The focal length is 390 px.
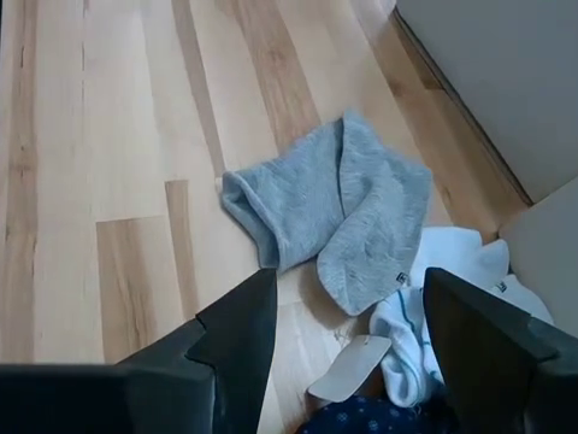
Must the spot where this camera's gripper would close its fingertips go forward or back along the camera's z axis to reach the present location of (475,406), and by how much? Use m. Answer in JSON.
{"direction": "back", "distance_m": 0.032}

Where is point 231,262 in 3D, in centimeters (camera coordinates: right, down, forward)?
(-3.7, 2.9, 25.5)

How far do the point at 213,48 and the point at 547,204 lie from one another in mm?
298

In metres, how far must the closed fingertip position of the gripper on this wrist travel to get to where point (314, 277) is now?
0.16

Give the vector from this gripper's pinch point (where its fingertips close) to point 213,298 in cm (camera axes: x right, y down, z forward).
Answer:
(-6.2, 3.1, 13.3)

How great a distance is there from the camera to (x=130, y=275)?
0.23m

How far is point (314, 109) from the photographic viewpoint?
0.34 m

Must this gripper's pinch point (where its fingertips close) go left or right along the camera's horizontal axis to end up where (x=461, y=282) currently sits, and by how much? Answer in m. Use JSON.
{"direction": "right", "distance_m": 0.024}

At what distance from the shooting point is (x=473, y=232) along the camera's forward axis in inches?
10.87

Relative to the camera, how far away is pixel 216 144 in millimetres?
297

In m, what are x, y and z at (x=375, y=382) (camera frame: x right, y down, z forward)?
(0.050, 0.096, 0.223)

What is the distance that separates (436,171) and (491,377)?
29.7 centimetres

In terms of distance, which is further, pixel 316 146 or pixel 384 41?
pixel 384 41

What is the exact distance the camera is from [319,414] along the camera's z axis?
7.89 inches

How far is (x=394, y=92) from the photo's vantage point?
379 millimetres

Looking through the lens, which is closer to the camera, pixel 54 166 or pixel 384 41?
pixel 54 166

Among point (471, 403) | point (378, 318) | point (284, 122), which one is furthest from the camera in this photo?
point (284, 122)

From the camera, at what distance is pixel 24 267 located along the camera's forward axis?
8.79 inches

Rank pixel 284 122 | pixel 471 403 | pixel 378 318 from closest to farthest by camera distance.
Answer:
pixel 471 403 < pixel 378 318 < pixel 284 122

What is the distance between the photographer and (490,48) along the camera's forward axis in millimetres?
349

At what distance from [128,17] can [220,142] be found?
146 mm

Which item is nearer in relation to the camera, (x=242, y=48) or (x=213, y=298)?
(x=213, y=298)

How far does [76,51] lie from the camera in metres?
0.30

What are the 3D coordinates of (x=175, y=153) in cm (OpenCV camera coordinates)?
(-8.1, -4.5, 28.3)

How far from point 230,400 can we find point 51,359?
181mm

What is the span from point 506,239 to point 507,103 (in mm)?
131

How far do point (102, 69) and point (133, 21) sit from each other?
0.06 meters
